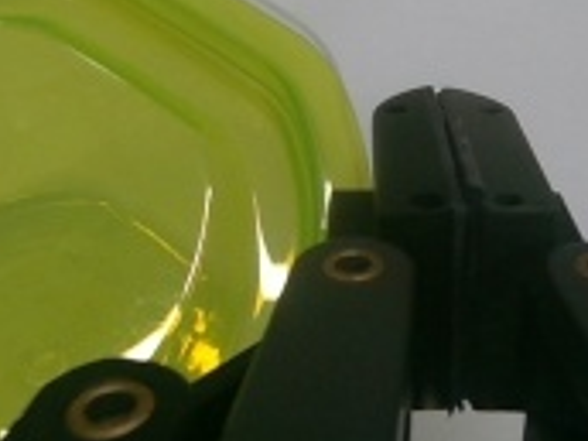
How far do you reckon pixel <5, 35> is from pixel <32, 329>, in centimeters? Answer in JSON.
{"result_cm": 7.4}
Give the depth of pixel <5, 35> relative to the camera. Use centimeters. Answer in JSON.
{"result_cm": 17.6}
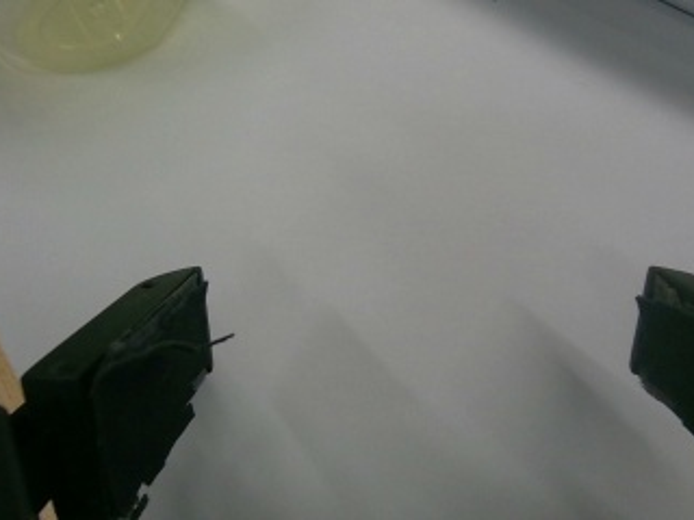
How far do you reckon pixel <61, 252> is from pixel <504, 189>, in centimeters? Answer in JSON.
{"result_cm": 13.4}
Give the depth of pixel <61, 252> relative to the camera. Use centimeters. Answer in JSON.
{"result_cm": 14.6}
